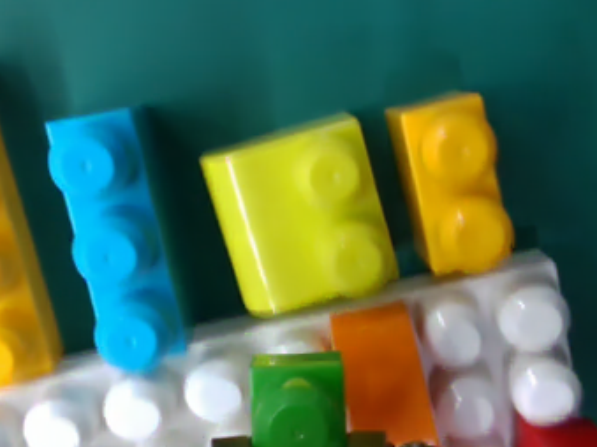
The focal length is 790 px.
Which one's further back, the spot at pixel <53, 189> or the spot at pixel <358, 261>? Reply in plain English. Answer: Of the spot at pixel <53, 189> and the spot at pixel <358, 261>, the one sitting further away is the spot at pixel <53, 189>.
How much larger is the depth of the spot at pixel <76, 285> than that of the spot at pixel <161, 347>? Reply in plain English. Answer: The spot at pixel <76, 285> is farther from the camera than the spot at pixel <161, 347> by 2.0 inches.
Checking: how far is the spot at pixel <434, 80> from my camera right now? Reply in plain English. Answer: The z-distance from the camera to the spot at pixel <434, 80> is 13.0 inches.
What's the camera's distance to the spot at pixel <53, 83>? Reply in plain English. Answer: From the viewpoint of this photo, the spot at pixel <53, 83> is 12.8 inches away.
Along the viewing direction, how far away is the spot at pixel <589, 76>? Reply in plain English. Answer: Judging by eye, the spot at pixel <589, 76> is 13.1 inches from the camera.
Tell me the distance between the spot at pixel <76, 285> and the spot at pixel <53, 83>. Reply in plain English. Answer: The distance separating the spot at pixel <76, 285> and the spot at pixel <53, 83> is roughly 3.4 inches.
